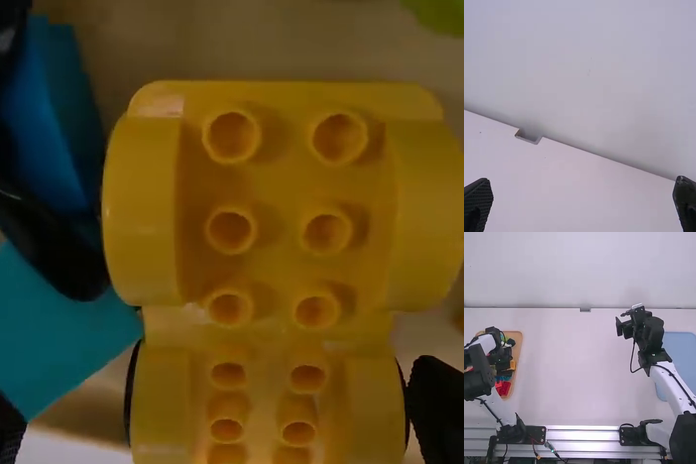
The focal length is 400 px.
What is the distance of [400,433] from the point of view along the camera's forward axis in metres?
0.080

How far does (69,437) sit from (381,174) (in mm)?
107

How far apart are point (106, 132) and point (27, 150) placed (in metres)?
0.022

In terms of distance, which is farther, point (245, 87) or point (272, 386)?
point (272, 386)

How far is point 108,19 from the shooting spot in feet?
0.254

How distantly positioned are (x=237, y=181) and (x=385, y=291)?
31 millimetres

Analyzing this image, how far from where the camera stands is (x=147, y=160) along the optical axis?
6.2cm

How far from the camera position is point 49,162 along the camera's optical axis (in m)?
0.068

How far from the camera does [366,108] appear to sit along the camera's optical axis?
0.065 meters

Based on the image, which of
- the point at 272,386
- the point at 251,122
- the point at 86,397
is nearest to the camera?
the point at 251,122

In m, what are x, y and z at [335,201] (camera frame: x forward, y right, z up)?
(0.069, 0.018, 0.005)

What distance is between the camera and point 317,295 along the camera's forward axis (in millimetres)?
73

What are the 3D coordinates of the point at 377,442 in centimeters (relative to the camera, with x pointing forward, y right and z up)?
(8.0, 3.0, -4.3)

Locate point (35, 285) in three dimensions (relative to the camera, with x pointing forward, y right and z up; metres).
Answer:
(0.073, -0.038, -0.010)

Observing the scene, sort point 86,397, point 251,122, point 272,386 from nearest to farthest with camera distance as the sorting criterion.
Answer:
point 251,122 < point 272,386 < point 86,397

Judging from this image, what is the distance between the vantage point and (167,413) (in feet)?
0.267

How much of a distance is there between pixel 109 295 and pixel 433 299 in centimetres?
6.1

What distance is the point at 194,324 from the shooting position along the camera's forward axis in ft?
0.268

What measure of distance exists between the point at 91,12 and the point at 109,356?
2.74 inches

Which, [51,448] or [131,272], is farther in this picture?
[51,448]

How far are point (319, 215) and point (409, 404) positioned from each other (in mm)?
54

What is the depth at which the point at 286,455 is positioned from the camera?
3.69 inches

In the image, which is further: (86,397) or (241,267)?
(86,397)
